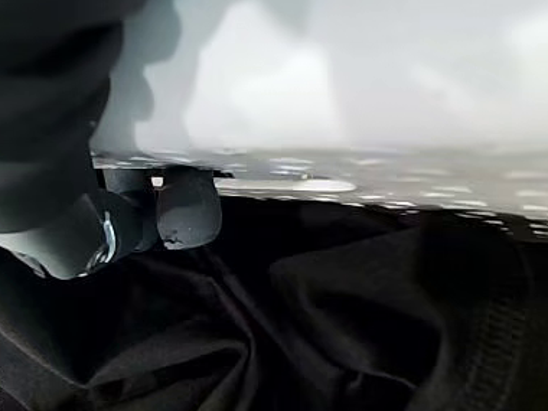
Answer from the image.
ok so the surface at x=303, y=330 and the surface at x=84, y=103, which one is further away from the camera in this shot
surface at x=303, y=330
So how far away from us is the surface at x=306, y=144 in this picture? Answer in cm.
6.2
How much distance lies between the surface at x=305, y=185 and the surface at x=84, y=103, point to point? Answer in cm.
6.4
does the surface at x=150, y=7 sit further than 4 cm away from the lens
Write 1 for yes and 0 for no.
1
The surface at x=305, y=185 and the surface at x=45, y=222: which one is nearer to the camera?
surface at x=45, y=222
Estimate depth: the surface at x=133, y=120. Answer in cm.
7.3
